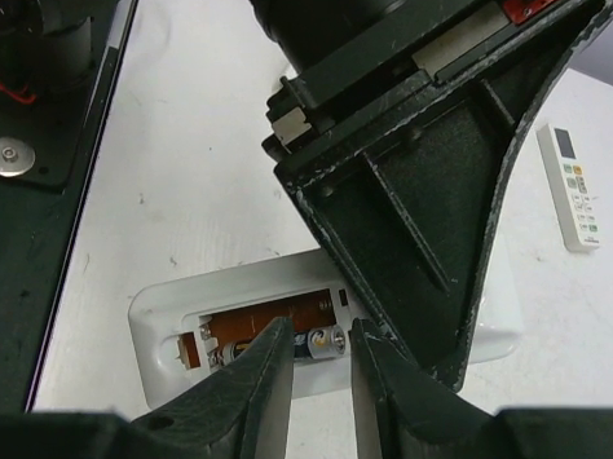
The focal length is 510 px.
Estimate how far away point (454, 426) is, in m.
0.074
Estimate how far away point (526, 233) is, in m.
0.520
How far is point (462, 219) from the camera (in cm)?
15.0
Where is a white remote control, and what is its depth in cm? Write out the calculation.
Position in the image: (573, 198)
Endpoints: (552, 192), (586, 183)
Size in the image = √((586 - 552)² + (192 - 183)²) = 35 px
Real size ≈ 4.0 cm
Distance from the camera = focal length · real size / size in the image = 510 · 4.0 / 35 = 58.3 cm
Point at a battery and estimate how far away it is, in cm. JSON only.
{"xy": [314, 344], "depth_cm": 16.4}
